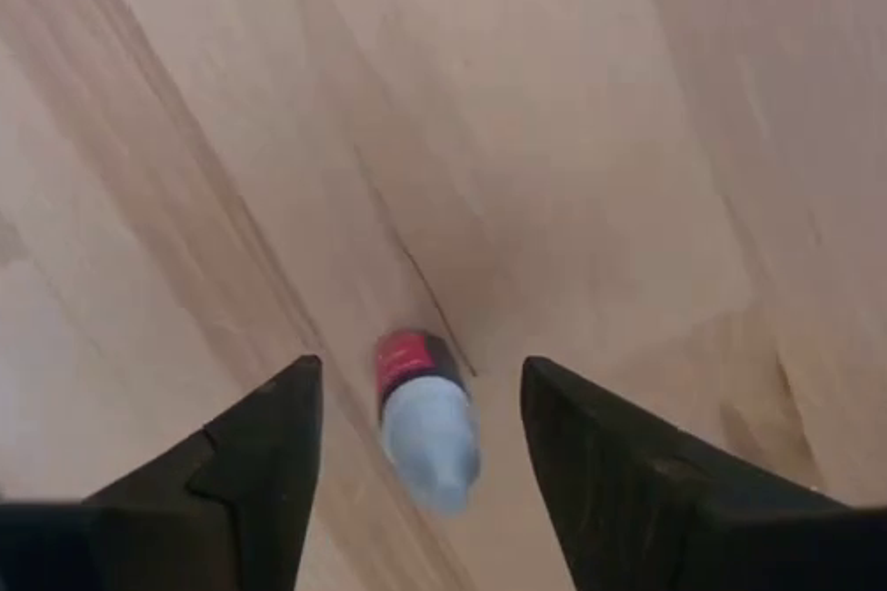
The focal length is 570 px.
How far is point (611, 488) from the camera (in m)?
0.079
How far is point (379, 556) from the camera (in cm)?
14.8
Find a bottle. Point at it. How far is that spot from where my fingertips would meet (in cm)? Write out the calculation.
Where the fingertips would meet: at (437, 386), depth: about 10.9 cm
Bottle: at (426, 412), depth: about 9.8 cm
Forward = object depth - fingertip depth = 9.8 - 10.9 = -1.1 cm
Right of the fingertips: about -0.3 cm
Down from the fingertips: about 0.3 cm
Distance = sqrt(forward^2 + right^2 + down^2) = sqrt((-1.1)^2 + (-0.3)^2 + 0.3^2) = 1.2 cm
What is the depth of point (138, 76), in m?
0.115
